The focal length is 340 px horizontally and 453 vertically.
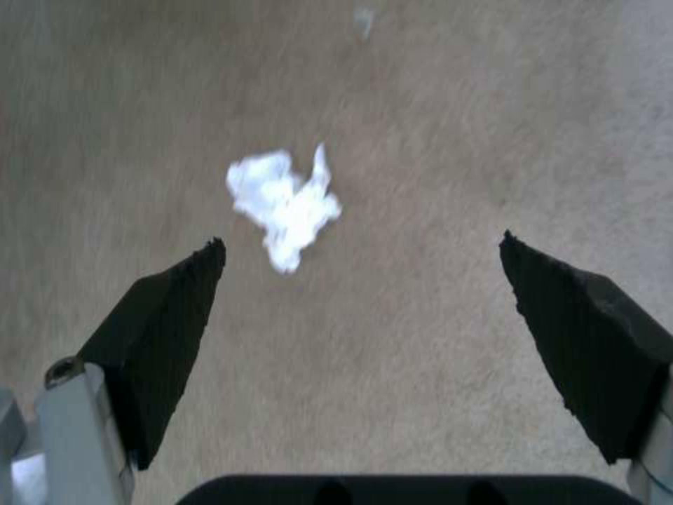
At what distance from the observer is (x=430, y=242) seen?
0.333 metres

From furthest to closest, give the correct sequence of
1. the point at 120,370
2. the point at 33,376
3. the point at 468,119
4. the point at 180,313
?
1. the point at 468,119
2. the point at 33,376
3. the point at 180,313
4. the point at 120,370

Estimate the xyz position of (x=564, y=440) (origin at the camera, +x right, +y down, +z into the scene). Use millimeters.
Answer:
(238, 148, 353)

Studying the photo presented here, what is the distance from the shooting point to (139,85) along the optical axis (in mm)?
292

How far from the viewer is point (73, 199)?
28.2 centimetres

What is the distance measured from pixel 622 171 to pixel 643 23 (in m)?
0.127

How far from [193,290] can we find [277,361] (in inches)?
8.54

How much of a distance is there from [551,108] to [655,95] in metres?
0.133

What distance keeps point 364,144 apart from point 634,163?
307 mm

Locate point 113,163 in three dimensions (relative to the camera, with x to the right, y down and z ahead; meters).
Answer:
(-0.189, -0.056, 0.288)

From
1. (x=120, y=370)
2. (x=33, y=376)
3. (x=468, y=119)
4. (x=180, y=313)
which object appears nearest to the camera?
(x=120, y=370)

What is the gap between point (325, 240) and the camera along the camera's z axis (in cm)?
31.6

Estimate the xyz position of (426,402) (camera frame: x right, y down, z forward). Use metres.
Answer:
(0.087, 0.109, 0.329)

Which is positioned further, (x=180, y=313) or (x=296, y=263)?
(x=296, y=263)

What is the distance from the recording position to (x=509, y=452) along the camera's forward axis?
34.3cm

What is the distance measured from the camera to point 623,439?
7.7 centimetres

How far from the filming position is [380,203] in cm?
32.5

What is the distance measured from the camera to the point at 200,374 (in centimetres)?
29.7

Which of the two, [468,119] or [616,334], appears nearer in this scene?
[616,334]

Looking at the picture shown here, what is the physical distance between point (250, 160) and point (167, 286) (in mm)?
224

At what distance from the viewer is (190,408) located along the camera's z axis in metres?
0.295

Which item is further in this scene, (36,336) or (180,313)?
(36,336)

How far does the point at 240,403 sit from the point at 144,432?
0.789 ft
